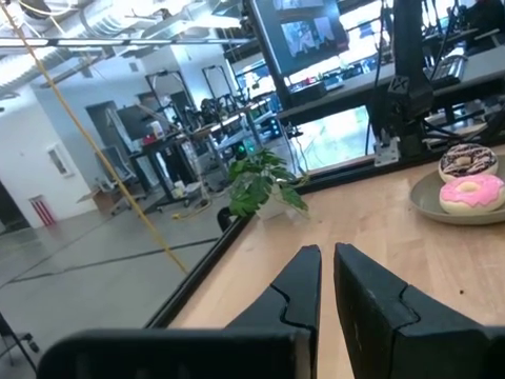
how far ahead along the gripper direction is the donut at (473, 195)
Roughly is fine. -> That'd be 31cm.
To get my fingers lined up with the donut at (473, 195), which way and how far do I move sideways? Roughly is fine. -> Should be 22cm right.
